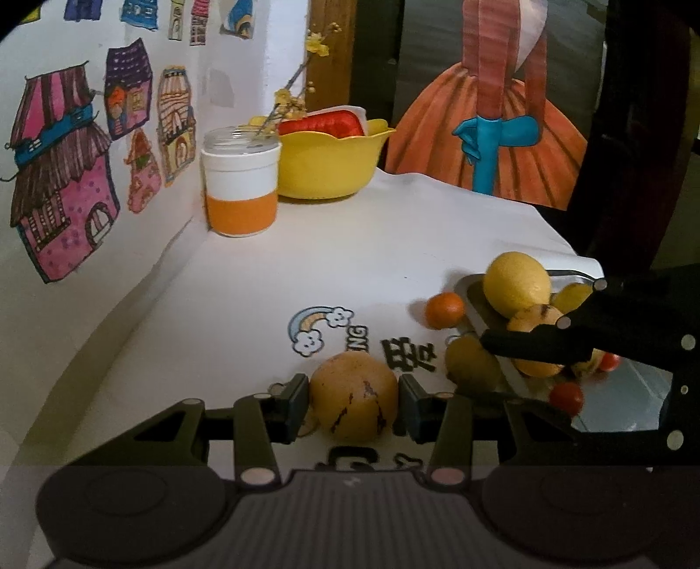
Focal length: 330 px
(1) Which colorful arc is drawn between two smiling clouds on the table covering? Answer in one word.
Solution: Rainbow
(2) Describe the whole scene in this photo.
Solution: A black gripper is closed around a round orange-brown fruit above a white-covered table. More fruit sits on and around a tray on the right, with containers at the back. Colorful drawings of houses decorate the wall on the left, and a picture of a figure in an orange skirt hangs behind the table.
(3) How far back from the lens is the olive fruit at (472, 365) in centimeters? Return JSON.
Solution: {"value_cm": 15.6}
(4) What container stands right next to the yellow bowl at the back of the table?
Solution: A white jar with an orange lower band stands next to the yellow bowl.
